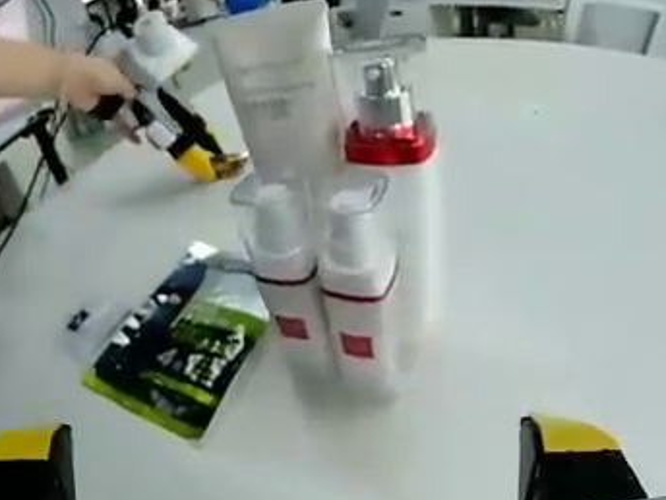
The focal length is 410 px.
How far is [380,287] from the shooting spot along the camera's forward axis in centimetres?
15.9

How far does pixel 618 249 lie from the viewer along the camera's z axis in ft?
0.873

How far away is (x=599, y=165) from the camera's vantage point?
0.364 metres

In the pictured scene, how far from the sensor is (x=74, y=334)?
11.33 inches

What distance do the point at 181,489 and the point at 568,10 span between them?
121.4 centimetres

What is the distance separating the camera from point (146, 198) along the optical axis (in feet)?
1.532

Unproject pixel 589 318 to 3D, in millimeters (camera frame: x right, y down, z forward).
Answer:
(166, 44, 225)

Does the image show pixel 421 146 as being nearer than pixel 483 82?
Yes

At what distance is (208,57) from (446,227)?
2.778 meters

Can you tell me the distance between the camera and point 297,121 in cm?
18.2

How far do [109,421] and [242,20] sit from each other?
24.5 cm

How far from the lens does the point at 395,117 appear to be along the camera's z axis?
16.0cm

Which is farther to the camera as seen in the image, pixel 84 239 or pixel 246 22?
pixel 84 239

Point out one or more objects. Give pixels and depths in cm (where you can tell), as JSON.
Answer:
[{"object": "tall white tube", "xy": [281, 90], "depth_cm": 17.5}, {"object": "red-collared pump bottle", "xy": [393, 177]}, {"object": "green-and-black packet", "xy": [179, 343], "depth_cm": 26.2}]

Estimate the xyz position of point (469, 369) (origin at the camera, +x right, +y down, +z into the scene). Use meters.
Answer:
(0.078, 0.067, 0.218)

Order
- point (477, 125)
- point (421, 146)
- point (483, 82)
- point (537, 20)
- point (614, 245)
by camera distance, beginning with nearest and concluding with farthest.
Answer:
1. point (421, 146)
2. point (614, 245)
3. point (477, 125)
4. point (483, 82)
5. point (537, 20)

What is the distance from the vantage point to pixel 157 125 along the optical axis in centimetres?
40.6

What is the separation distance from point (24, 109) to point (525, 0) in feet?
8.692
